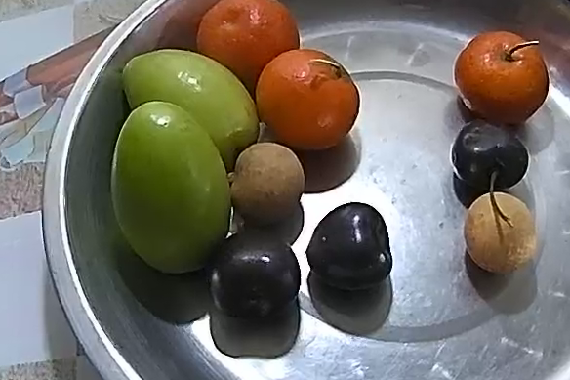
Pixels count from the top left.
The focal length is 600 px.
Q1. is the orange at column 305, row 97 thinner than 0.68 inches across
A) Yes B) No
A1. B) No

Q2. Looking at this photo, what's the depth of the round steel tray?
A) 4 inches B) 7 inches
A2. B) 7 inches

